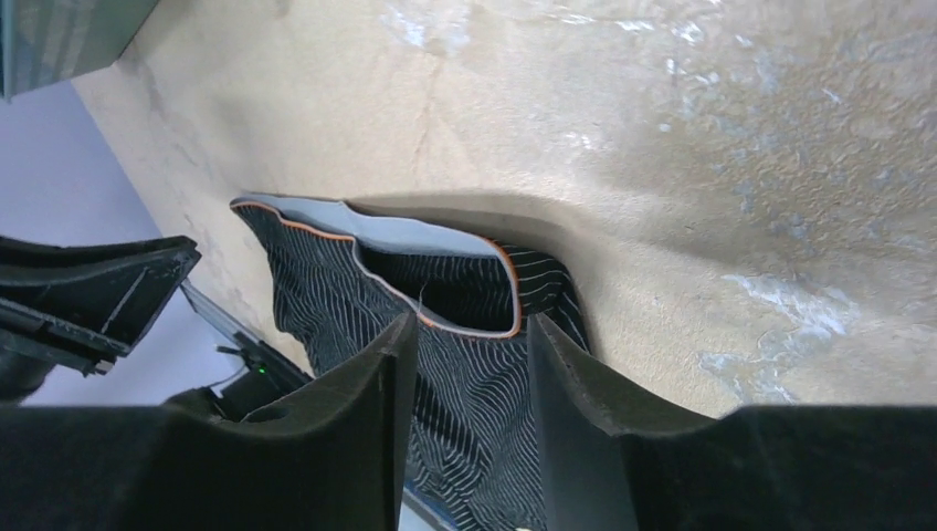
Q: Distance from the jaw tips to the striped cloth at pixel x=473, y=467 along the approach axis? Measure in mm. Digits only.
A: 21
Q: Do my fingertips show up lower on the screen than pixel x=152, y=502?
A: no
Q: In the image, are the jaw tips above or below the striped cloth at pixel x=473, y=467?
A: above
